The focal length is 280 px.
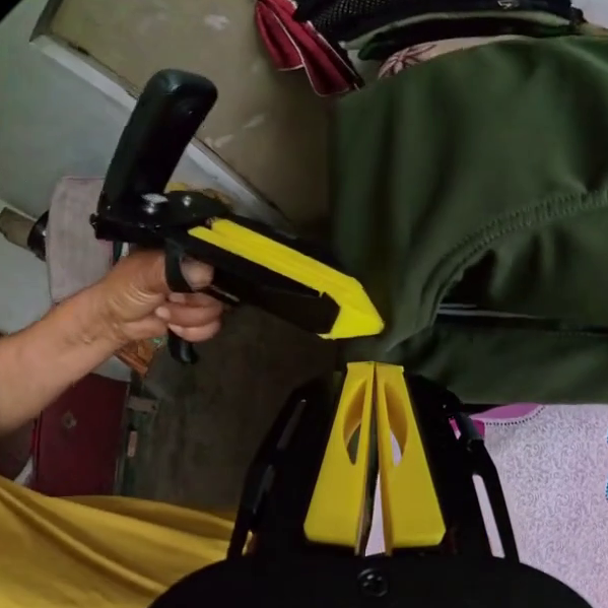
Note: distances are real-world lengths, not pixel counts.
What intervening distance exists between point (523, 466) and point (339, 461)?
27.9 centimetres

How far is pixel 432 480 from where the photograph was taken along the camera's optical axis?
57 mm

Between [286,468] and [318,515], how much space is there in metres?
0.02

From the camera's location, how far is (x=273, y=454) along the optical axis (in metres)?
0.07

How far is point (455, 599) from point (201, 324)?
196 mm

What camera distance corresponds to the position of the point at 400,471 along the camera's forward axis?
6.2 centimetres

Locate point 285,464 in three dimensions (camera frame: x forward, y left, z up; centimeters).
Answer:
(7.0, 0.7, -4.3)

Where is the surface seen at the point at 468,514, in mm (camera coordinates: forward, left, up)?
(46, -37, -48)

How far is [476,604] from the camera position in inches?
0.94

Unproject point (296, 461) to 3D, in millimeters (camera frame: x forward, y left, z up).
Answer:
(70, 3, -42)

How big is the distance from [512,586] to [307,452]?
0.06m

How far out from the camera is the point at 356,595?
0.03m

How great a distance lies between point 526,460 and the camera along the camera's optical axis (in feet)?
0.65

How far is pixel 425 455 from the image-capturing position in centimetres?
6.4

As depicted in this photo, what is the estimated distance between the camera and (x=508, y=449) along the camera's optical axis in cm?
21.6

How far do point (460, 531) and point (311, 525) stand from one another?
3.5 cm

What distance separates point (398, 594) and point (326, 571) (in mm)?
14

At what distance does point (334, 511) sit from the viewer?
0.06 meters
